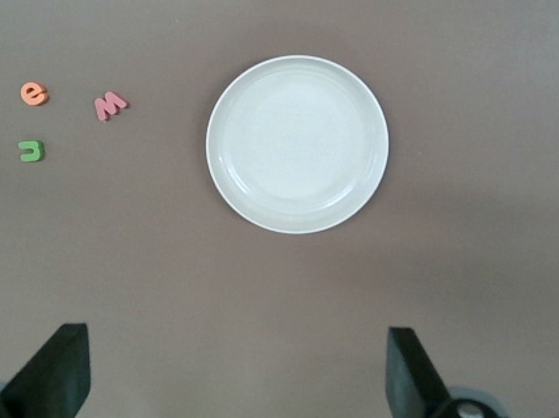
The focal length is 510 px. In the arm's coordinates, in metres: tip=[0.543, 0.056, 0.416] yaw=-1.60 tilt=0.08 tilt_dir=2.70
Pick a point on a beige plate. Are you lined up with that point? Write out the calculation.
Beige plate: at (298, 144)
Going straight down, the gripper lands at: (273, 138)
Gap right in the picture: about 0.028 m
Gap up in the picture: about -0.007 m
Picture right, in the arm's axes = (cos(yaw), sin(yaw)) = (cos(-1.60), sin(-1.60)) = (-0.029, -1.000)
Picture up, in the arm's axes = (-sin(yaw), cos(yaw)) = (1.000, -0.029)
Move = gap right * picture right + gap up * picture up = 0.028 * (-0.029, -1.000) + (-0.007) * (1.000, -0.029) = (-0.008, -0.028) m
Goal = tip + move = (0.543, 0.056) + (-0.008, -0.028) = (0.535, 0.028) m
Length of the move = sqrt((-0.008)^2 + (-0.028)^2) = 0.029 m
Lined up (within 0.02 m)? 0.029 >= 0.02, so no
